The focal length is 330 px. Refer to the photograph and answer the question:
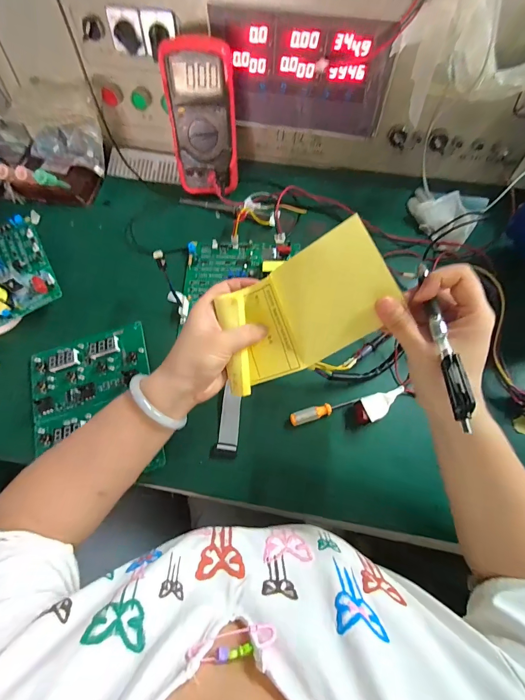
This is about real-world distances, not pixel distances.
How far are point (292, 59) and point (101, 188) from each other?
37.8 centimetres

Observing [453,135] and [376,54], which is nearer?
[376,54]

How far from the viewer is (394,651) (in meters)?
0.221

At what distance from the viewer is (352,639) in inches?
8.79

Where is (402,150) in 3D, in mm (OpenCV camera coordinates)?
(219, -310, 516)

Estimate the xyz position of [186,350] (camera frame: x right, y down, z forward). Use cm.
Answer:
(-7.0, 0.0, 30.2)

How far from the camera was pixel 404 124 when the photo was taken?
490 millimetres

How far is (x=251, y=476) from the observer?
17.15 inches

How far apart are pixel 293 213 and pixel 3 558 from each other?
55.8cm

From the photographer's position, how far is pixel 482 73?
0.377 meters

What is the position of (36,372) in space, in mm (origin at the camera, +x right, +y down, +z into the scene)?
(-323, 33, 473)

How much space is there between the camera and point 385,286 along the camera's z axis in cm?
28.2

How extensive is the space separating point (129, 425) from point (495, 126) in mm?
615

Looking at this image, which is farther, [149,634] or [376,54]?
[376,54]

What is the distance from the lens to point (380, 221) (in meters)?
0.684

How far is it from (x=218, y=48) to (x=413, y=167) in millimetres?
331

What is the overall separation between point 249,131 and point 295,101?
8.6 cm

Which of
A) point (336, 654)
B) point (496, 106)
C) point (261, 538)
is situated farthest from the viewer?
point (496, 106)

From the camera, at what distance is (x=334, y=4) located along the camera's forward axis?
0.407 metres

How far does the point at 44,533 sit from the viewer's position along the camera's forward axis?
0.959ft

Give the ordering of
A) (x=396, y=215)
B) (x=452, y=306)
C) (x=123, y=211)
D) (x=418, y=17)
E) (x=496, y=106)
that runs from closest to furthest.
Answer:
(x=452, y=306)
(x=418, y=17)
(x=496, y=106)
(x=123, y=211)
(x=396, y=215)

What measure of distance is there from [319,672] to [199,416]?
0.940 feet

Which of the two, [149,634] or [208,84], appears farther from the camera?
[208,84]
